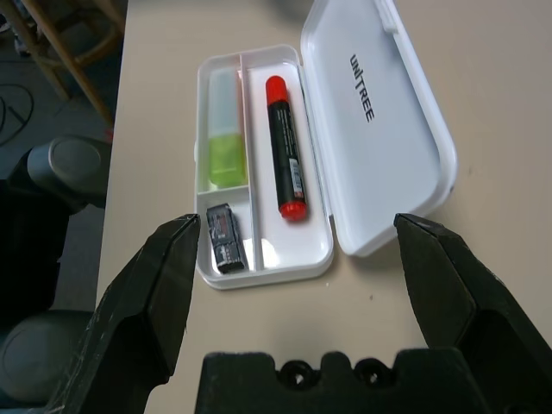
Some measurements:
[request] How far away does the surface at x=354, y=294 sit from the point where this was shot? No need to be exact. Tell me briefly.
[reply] Roughly 20 cm.
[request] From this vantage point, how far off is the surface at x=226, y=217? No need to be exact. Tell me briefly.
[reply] I'd say 22 cm.
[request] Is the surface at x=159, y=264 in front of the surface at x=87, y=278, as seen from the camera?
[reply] yes
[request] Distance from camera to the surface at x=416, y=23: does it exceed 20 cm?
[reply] yes
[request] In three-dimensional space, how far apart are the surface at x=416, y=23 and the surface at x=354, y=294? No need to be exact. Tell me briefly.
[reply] They're about 25 cm apart.
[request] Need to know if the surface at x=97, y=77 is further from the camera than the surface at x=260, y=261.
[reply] yes
